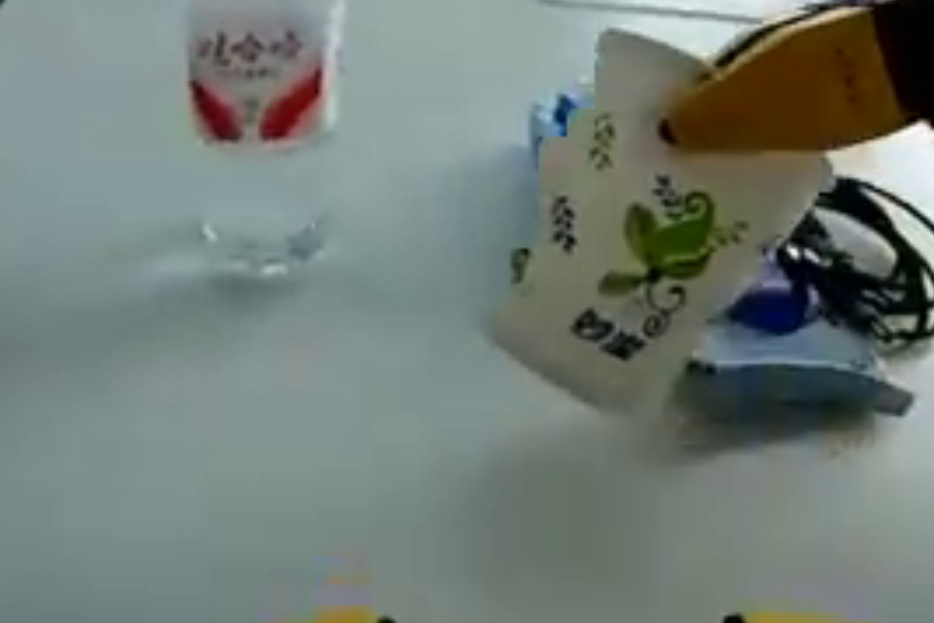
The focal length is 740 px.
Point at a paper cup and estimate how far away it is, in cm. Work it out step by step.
Location: (645, 253)
Edge pixels: (539, 159), (733, 303)
Apparent size = √((733 − 539)² + (303 − 159)²) = 242 px
Real size ≈ 5.7 cm
Depth = focal length × real size / apparent size = 740 × 5.7 / 242 = 17.4 cm
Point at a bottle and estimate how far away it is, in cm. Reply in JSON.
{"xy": [264, 61], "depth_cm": 21.0}
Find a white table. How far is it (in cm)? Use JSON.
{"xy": [120, 481], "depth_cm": 19.5}
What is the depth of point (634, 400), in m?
0.183
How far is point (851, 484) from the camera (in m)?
0.255
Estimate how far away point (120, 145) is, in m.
0.319
